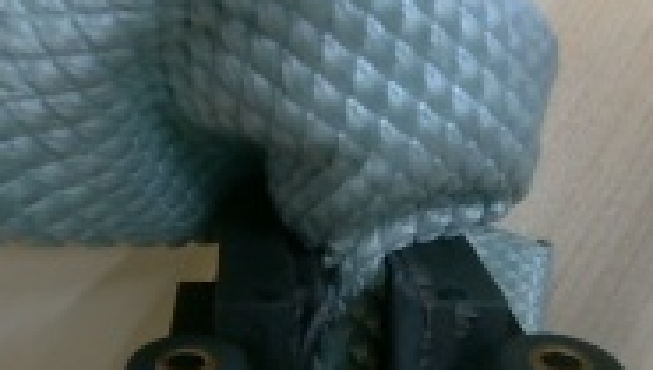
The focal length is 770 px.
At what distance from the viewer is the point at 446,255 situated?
0.088 meters

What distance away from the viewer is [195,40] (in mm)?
82

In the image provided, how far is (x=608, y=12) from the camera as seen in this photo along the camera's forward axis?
190mm

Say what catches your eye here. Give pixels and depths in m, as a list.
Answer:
- grey-blue cloth (294, 44): 0.081 m

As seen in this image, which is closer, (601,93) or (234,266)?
(234,266)

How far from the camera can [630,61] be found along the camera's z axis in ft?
0.595

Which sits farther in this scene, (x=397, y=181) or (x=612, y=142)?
(x=612, y=142)

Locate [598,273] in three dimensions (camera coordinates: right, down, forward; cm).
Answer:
(5.3, 1.7, 15.5)

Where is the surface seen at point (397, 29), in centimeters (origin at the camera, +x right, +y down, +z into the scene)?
(0.7, -1.6, 8.2)

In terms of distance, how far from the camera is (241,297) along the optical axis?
0.254 ft

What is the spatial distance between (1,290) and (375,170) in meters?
0.049

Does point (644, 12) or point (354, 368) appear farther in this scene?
point (644, 12)

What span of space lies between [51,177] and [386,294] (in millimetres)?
41

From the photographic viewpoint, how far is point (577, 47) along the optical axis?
185 millimetres

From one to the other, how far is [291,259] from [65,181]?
0.028m

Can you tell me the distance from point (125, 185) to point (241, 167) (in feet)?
0.052

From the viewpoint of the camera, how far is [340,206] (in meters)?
0.088

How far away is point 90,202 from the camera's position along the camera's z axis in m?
0.090
